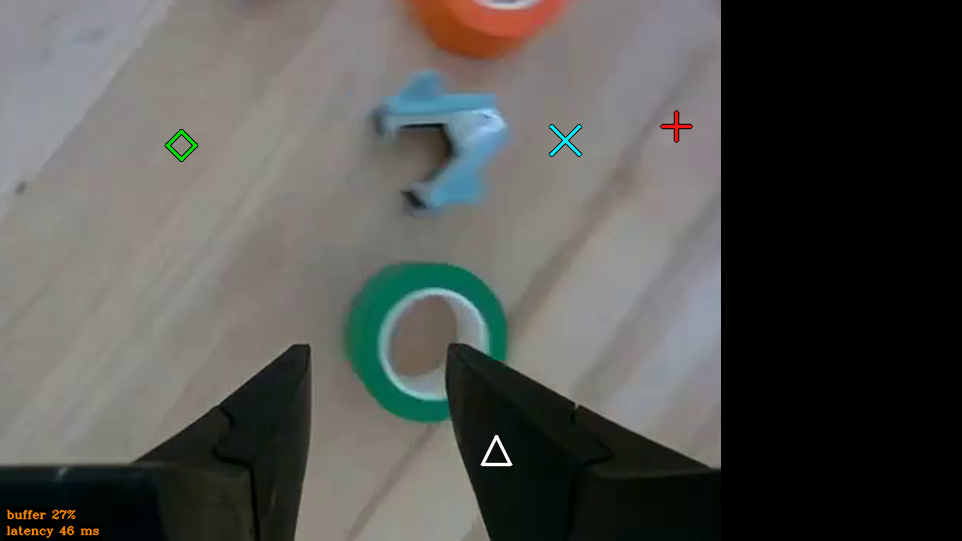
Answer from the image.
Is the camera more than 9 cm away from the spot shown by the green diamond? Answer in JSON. {"answer": true}
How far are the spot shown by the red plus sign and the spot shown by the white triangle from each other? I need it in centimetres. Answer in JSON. {"answer_cm": 21.8}
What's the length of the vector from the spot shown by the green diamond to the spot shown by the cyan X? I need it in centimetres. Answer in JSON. {"answer_cm": 16.5}
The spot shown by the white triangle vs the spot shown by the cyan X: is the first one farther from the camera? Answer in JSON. {"answer": false}
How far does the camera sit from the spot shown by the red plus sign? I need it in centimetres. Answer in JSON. {"answer_cm": 23.3}
